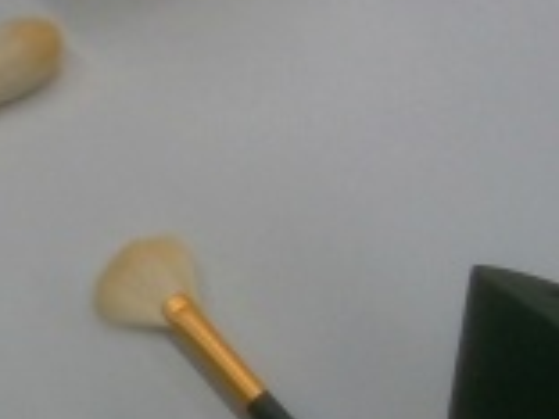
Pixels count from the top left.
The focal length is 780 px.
Prompt: Estimate the distance that separates point x=550, y=266 and point x=48, y=316. Give it in cm. Just the number.
Response: 14.8

Prompt: Point x=173, y=69 to point x=338, y=406, how far in cm? Just the number.
Response: 13.0

Prompt: What is the depth value of point x=338, y=406 in cm? Just the number.
Response: 20.1

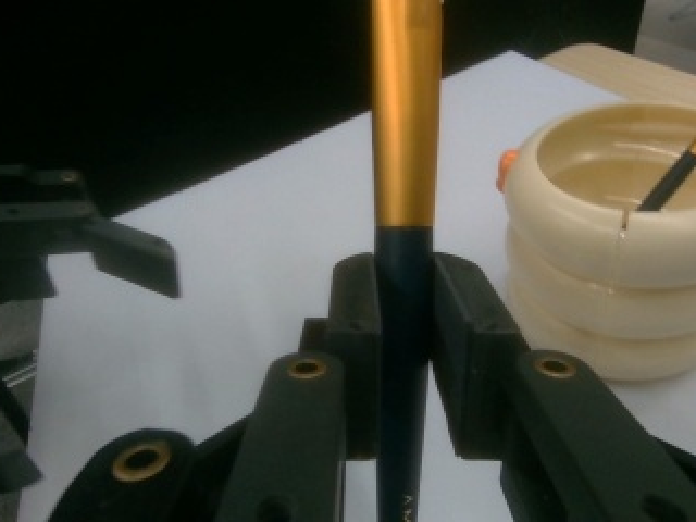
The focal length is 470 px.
Prompt: Estimate the distance that separates point x=235, y=277 and point x=494, y=322. Give it in cm. Just the number.
Response: 29.2

Prompt: Point x=579, y=388 to point x=392, y=109, how far in cm? Just the number.
Response: 5.2

Prompt: What is the depth value of point x=494, y=322 in cm? Just the number.
Response: 7.0

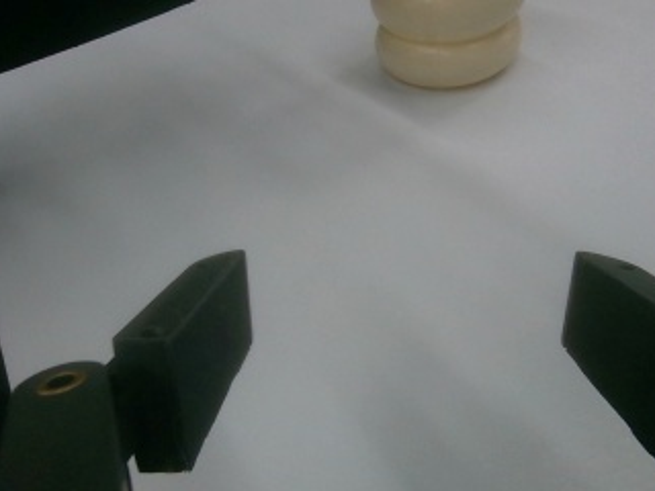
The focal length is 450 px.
Prompt: Estimate the distance that separates point x=132, y=88 and point x=449, y=134. Give it in cm. Just the number.
Response: 27.0

Prompt: Point x=119, y=295 to point x=21, y=195, how far in cm? Just the number.
Response: 13.5

Prompt: What is the depth value of point x=119, y=295 in cm? Just the number.
Response: 23.5

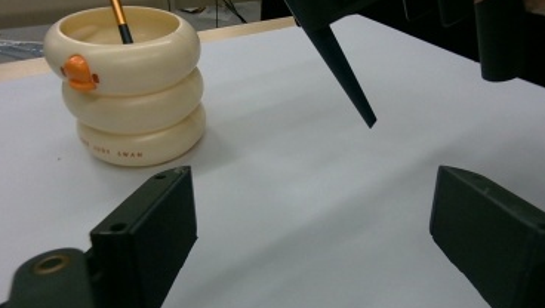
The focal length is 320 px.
Prompt: Estimate the distance that separates point x=360, y=136 and point x=150, y=141. Give it in cm. Just the number.
Response: 19.6

Prompt: Point x=142, y=49 to point x=465, y=237, how far in cm? Just the number.
Response: 20.6

Prompt: What is the depth value of point x=465, y=237 in cm? Just the number.
Response: 8.2

